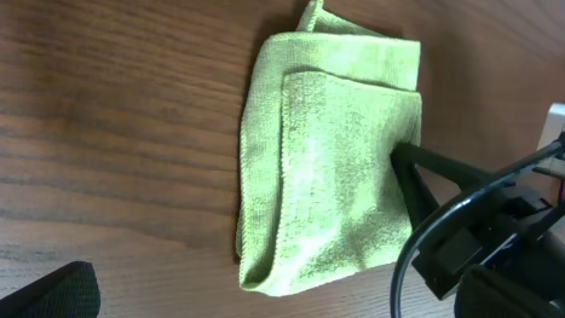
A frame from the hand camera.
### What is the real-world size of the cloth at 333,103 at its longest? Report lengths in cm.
~18cm

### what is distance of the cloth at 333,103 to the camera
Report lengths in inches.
~10in

